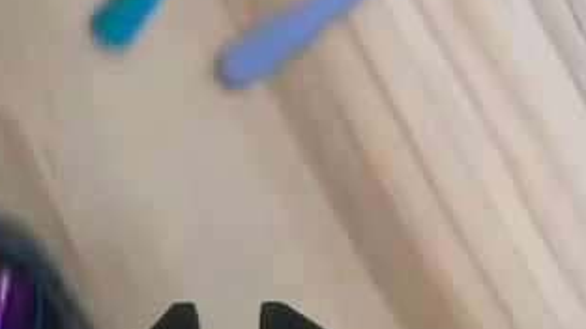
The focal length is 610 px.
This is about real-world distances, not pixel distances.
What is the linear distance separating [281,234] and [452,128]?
0.329 feet

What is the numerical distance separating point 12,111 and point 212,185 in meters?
0.09

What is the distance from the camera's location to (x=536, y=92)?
331mm

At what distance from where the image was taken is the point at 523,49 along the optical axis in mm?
333

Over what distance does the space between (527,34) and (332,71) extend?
0.349 feet

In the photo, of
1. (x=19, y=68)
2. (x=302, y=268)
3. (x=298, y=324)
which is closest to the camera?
(x=298, y=324)

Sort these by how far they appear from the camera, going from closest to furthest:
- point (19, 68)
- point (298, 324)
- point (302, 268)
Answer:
point (298, 324) < point (19, 68) < point (302, 268)

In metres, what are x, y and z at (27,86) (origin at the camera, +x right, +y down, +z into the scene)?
(-0.113, -0.034, 0.248)

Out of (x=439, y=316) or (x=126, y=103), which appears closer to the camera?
(x=126, y=103)

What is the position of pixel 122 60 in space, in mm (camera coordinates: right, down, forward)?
(-75, -46, 264)

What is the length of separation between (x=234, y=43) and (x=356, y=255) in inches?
4.35

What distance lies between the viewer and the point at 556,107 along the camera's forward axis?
33.4cm

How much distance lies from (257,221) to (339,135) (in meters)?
0.06

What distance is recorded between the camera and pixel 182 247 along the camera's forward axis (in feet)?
0.85

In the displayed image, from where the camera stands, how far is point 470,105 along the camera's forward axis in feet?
1.04

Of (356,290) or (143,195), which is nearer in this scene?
(143,195)

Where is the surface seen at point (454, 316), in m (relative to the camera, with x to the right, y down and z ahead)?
(0.073, 0.071, 0.294)

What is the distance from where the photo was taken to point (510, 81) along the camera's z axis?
32.7 centimetres

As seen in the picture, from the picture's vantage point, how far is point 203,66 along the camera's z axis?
0.906 ft

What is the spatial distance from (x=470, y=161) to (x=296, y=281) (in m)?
0.10

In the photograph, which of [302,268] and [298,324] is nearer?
[298,324]

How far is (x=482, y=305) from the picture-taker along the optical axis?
0.30 metres

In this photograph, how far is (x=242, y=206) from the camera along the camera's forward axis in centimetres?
27.0
